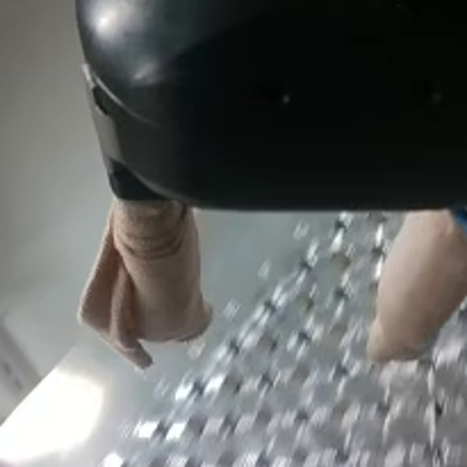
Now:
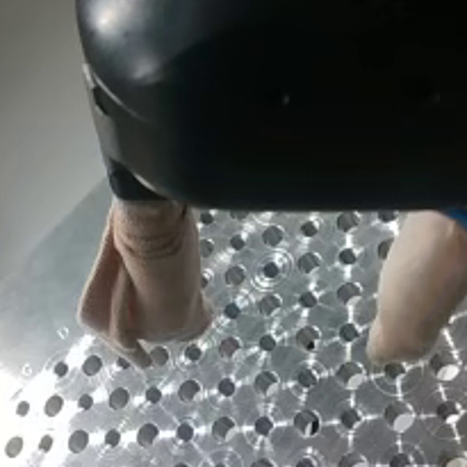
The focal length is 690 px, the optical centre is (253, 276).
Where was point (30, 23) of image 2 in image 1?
[53, 5]
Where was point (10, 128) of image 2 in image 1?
[38, 114]
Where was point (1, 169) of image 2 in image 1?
[31, 156]
